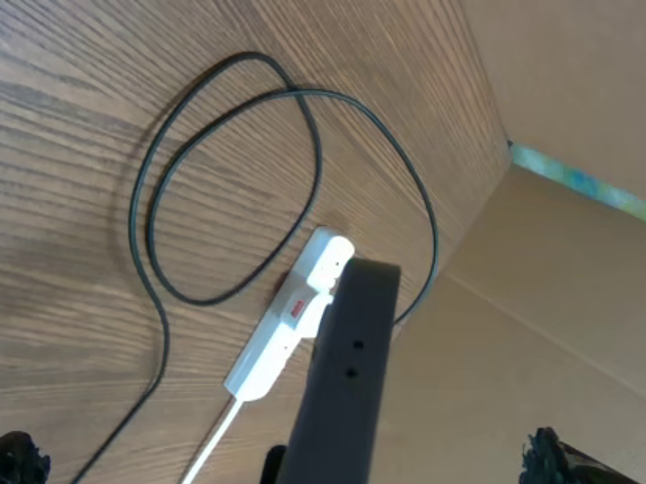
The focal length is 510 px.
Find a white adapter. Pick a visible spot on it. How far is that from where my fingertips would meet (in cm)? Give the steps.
Where the fingertips would meet: at (285, 461), depth ≈ 9.5 cm
White adapter: at (291, 320), depth ≈ 50.4 cm
Forward = object depth − fingertip depth = 50.4 − 9.5 = 40.9 cm
Right of the fingertips ≈ 0.1 cm
Down from the fingertips ≈ 0.5 cm
Distance = √(forward² + right² + down²) = √(40.9² + 0.1² + 0.5²) = 40.9 cm
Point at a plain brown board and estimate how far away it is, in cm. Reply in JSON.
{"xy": [640, 85], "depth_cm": 45.9}
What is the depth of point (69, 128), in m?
0.290
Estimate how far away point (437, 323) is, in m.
0.856
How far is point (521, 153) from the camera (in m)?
0.801
